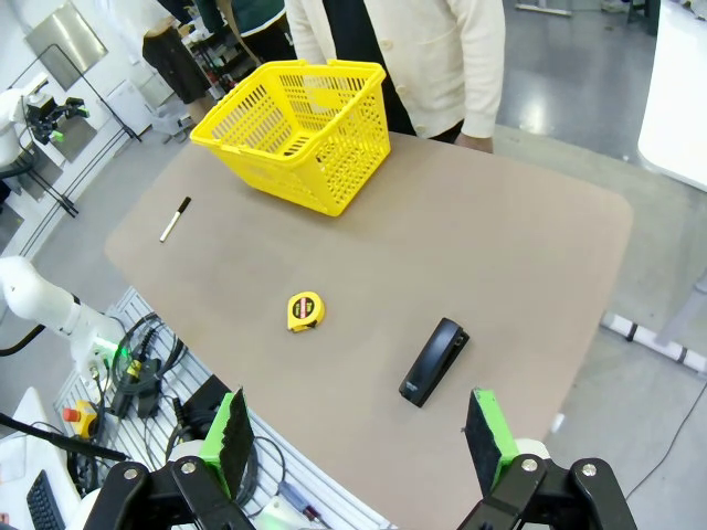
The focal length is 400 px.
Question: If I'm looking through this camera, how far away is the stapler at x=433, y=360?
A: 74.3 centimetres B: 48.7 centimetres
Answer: B

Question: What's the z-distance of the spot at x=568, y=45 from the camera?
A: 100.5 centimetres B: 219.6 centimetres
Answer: B

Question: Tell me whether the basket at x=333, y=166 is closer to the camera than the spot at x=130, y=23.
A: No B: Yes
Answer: B

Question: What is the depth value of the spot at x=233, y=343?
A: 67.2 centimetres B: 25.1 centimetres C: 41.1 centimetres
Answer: A

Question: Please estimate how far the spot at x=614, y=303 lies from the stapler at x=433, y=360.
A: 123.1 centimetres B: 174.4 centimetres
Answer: A

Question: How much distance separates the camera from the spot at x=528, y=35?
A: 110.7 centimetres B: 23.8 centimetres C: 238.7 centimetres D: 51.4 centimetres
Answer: C

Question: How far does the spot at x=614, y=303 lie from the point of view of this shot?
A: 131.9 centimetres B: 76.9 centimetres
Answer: A

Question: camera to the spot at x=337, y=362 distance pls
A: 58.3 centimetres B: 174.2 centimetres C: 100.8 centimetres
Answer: A

